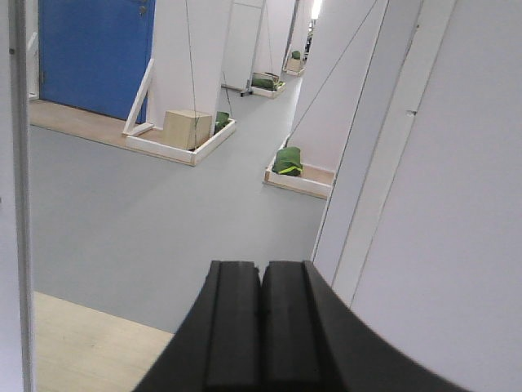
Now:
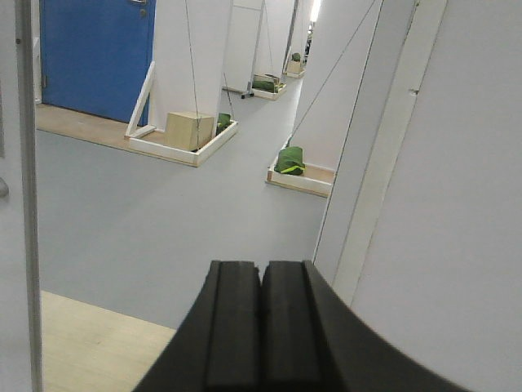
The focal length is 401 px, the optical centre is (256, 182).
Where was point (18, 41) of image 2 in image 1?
[11, 51]
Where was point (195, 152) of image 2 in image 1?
[192, 151]
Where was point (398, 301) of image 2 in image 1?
[393, 320]
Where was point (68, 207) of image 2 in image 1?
[64, 205]
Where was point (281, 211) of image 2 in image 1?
[278, 213]
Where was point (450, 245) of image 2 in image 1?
[447, 265]
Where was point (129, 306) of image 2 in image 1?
[124, 308]
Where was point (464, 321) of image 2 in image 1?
[459, 341]
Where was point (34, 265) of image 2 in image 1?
[26, 275]
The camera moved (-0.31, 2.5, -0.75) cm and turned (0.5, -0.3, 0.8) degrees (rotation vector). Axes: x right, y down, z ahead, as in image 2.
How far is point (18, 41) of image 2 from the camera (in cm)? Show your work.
Match in image 1: (11, 51)
Lens distortion: small
Without the rotation = (11, 51) rotated by (-0.5, 0.3, -0.8) degrees = (13, 59)
Parallax in y = 59 − 41 = 18 px
Pixels from centre = 59 − 182 = -123 px
Depth = (focal length × move down − pixels from centre × move ahead) ÷ parallax = (401 × 2.5 − (-123) × (-0.75)) ÷ 18 = (1002.5 − 92.25) ÷ 18 = 910.25 ÷ 18 = 50.6 cm
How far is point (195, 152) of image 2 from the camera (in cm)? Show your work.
Match in image 1: (192, 151)
Lens distortion: small
Without the rotation = (192, 151) rotated by (-0.5, 0.3, -0.8) degrees = (194, 155)
Parallax in y = 155 − 152 = 3 px, too small to triangulate
Estimated depth ≈ 300.4 cm
